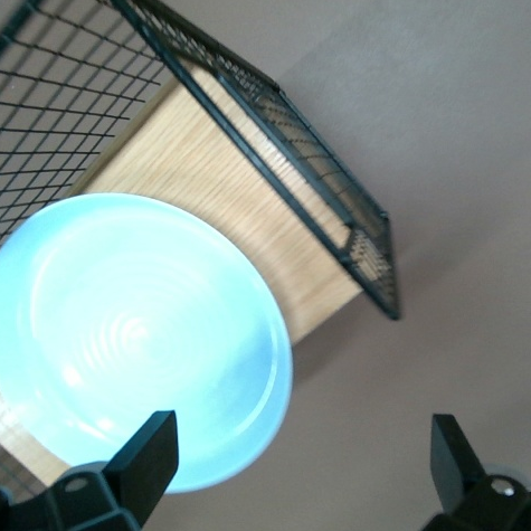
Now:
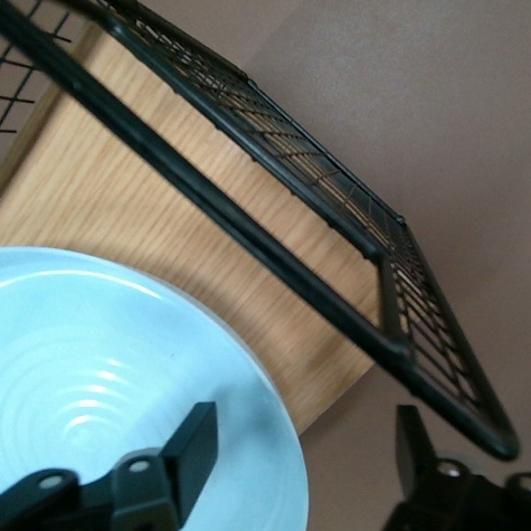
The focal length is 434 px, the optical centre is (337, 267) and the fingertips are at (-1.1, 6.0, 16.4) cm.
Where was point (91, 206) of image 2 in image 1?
[170, 174]
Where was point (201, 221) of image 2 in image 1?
[243, 193]
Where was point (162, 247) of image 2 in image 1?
[214, 207]
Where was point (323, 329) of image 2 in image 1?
[313, 276]
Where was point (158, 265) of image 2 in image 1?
[210, 218]
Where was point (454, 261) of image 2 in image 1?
[424, 252]
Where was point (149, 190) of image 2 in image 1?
[211, 168]
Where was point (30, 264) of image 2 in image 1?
[126, 207]
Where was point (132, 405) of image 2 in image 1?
[177, 305]
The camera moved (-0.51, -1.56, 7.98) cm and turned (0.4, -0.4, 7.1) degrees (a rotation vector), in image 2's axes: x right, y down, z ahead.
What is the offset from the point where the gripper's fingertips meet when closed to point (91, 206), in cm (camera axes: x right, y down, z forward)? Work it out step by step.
Match in image 1: (170, 174)
Lens distortion: small
Without the rotation = (170, 174) rotated by (-0.4, 0.4, -7.1) degrees = (164, 198)
Disparity in x = 164 − 91 = 73 px
Pixels from centre = 164 − 337 = -173 px
Depth = (focal length × move right − pixels from centre × move ahead) / disparity = (434 × (-0.51) − (-173) × 7.98) / 73 = (-221.34 − (-1380.54)) / 73 = 1159.2 / 73 = 15.9 cm
Right of the camera = (x − centre x) × depth / focal length = (91 − 337) × 15.9 / 434 = -9.0 cm
Down from the camera = (y − centre y) × depth / focal length = (206 − 267) × 15.9 / 434 = -2.2 cm
From the fingertips = (right, down, depth) − fingertips = (-9.0, -2.2, 15.9) − (-1.1, 6.0, 16.4) = (-7.9, -8.2, -0.5) cm
Between the fingers? no
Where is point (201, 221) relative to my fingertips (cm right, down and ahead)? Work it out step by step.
Match in image 1: (243, 193)
Lens distortion: small
Without the rotation = (243, 193) rotated by (-0.4, 0.4, -7.1) degrees = (238, 208)
Disparity in x = 238 − 201 = 37 px
Pixels from centre = 238 − 337 = -99 px
Depth = (focal length × move right − pixels from centre × move ahead) / disparity = (434 × (-0.51) − (-99) × 7.98) / 37 = (-221.34 − (-790.02)) / 37 = 568.68 / 37 = 15.4 cm
Right of the camera = (x − centre x) × depth / focal length = (201 − 337) × 15.4 / 434 = -4.8 cm
Down from the camera = (y − centre y) × depth / focal length = (221 − 267) × 15.4 / 434 = -1.6 cm
From the fingertips = (right, down, depth) − fingertips = (-4.8, -1.6, 15.4) − (-1.1, 6.0, 16.4) = (-3.7, -7.6, -1.0) cm
Between the fingers? no
